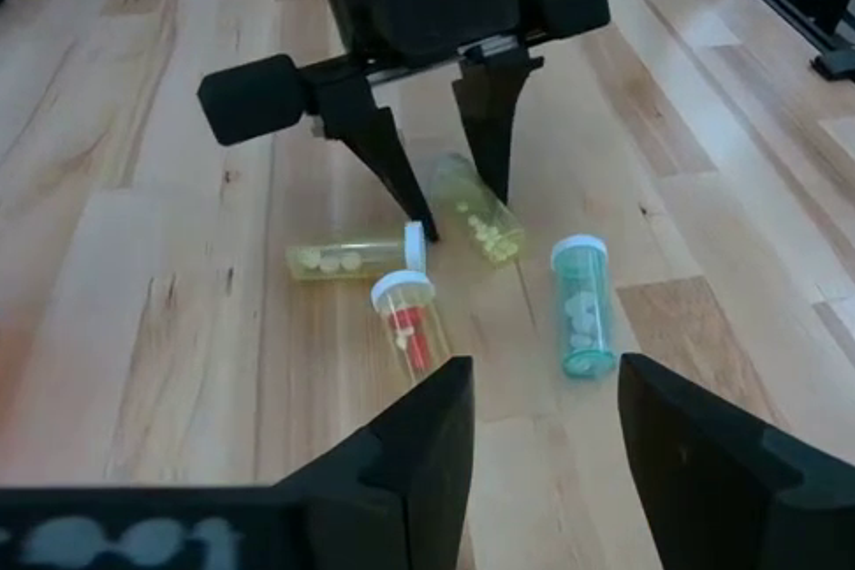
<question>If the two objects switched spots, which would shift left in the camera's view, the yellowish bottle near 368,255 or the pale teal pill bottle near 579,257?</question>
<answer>The pale teal pill bottle.</answer>
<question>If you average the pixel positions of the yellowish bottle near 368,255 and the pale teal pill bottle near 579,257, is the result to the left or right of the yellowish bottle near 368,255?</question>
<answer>Right.</answer>
